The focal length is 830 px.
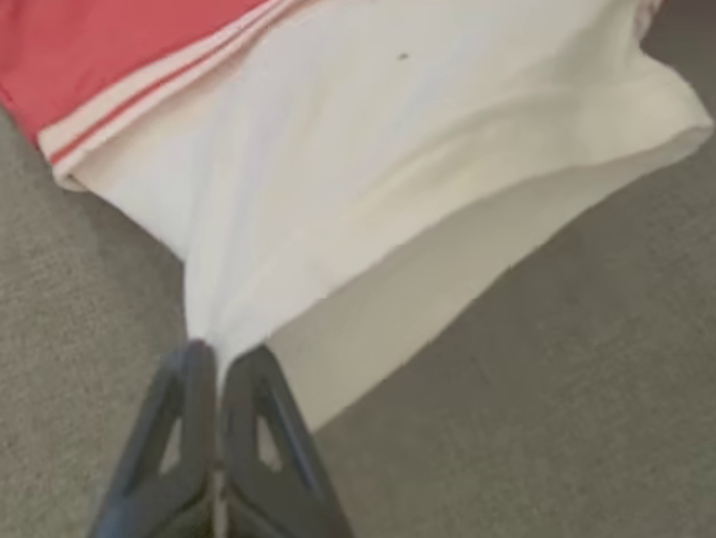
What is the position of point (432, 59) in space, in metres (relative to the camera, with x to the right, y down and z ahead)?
(0.014, -0.041, 0.167)

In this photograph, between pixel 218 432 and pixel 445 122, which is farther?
pixel 445 122

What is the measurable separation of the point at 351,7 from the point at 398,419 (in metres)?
0.095

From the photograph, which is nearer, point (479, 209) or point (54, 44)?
point (479, 209)

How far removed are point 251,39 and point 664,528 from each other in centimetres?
15.4

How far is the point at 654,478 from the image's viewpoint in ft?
0.693

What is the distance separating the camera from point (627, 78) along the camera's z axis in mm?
180

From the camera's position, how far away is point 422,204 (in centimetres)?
13.8

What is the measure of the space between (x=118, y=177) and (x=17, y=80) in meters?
0.051

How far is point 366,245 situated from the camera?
0.427ft

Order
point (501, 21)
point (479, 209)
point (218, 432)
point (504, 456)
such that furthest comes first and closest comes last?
point (504, 456), point (501, 21), point (479, 209), point (218, 432)

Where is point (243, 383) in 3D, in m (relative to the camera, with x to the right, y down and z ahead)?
(-0.013, 0.013, 0.096)

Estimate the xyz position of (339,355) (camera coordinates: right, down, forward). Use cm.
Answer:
(-0.3, 1.3, 12.4)

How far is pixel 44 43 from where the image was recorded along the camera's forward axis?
221 millimetres

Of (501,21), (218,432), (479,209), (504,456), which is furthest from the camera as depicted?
(504,456)

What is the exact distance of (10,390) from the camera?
17.6cm

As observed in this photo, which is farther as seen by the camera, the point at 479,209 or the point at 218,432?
the point at 479,209

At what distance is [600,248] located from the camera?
0.757 ft

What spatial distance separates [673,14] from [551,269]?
104 millimetres

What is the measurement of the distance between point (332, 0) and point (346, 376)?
0.336ft

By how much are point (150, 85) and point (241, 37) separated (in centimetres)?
2.6

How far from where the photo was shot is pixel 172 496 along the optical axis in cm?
7.8

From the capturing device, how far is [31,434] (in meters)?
0.173
